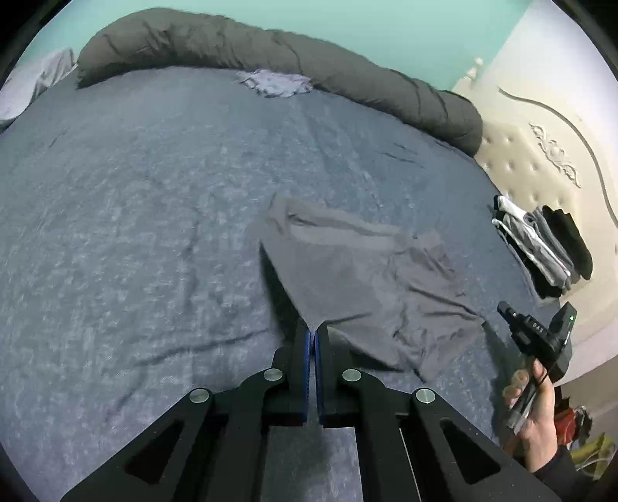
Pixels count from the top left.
- How far is the small rag @ <277, 82> away from the shirt @ <364, 278> in cm? Digits only.
= 63.2
- So how far away from us is the shirt @ <364, 278> in this picture in cm? Digits only.
= 30.2
- Please compute the straight-line distance between point <392, 116> and the bed @ <134, 201>. In cm, please. Digits only.
= 92.0
- Give me the direct distance from point <448, 266> to point <474, 328>. In cm, please. Digits only.
= 12.9
